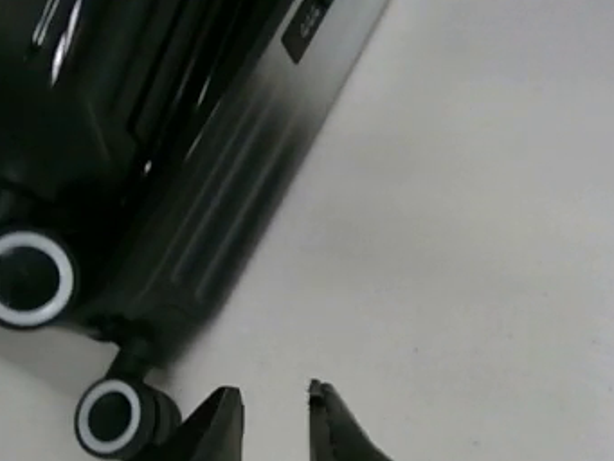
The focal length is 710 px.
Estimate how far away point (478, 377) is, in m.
0.407
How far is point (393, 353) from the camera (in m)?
0.434
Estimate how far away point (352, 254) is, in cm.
47.4
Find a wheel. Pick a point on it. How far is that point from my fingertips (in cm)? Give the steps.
Where the fingertips would meet: pixel (275, 401), depth ~ 14.9 cm
Wheel: pixel (126, 416), depth ~ 44.5 cm
Forward = object depth - fingertip depth = 44.5 - 14.9 = 29.6 cm
Right of the fingertips ~ -10.3 cm
Down from the fingertips ~ 4.8 cm
Total distance = sqrt(forward**2 + right**2 + down**2) = sqrt(29.6**2 + (-10.3)**2 + 4.8**2) = 31.7 cm
